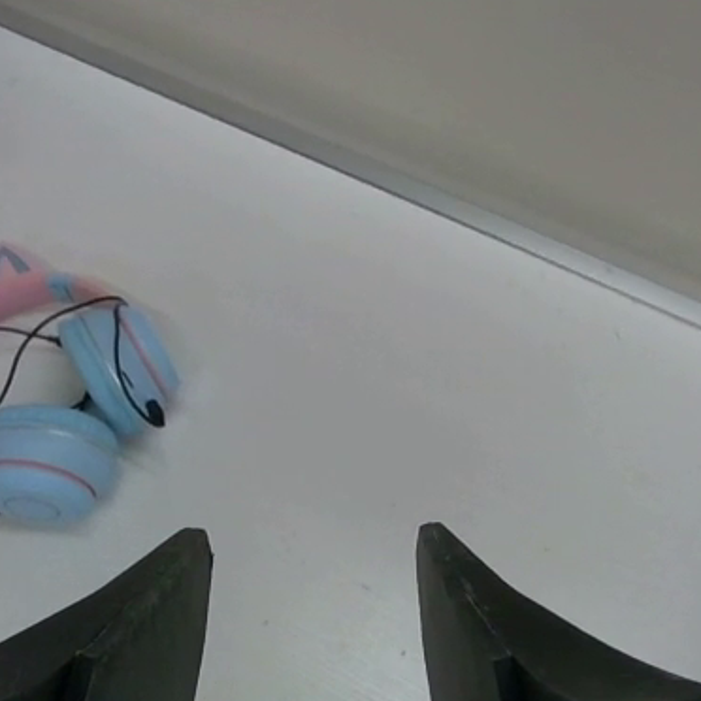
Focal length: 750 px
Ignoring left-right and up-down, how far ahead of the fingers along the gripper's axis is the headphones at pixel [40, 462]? approximately 18.6 cm
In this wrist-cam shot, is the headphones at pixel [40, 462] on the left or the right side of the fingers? left
